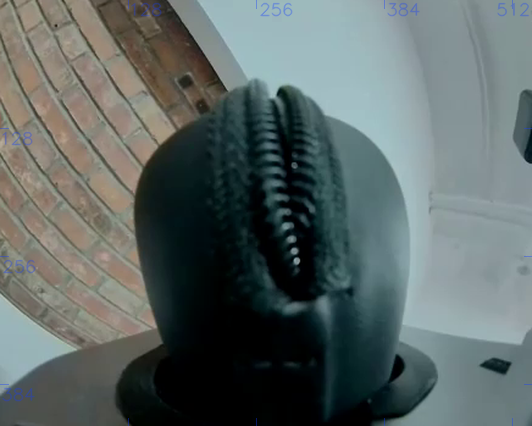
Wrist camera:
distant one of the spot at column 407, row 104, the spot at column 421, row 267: the spot at column 421, row 267
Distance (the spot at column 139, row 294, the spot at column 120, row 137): 37.1 cm
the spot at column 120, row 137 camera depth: 33.2 cm
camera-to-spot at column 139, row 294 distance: 39.0 cm
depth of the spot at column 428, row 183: 128.9 cm
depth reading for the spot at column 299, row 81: 39.2 cm
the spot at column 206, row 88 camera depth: 41.5 cm
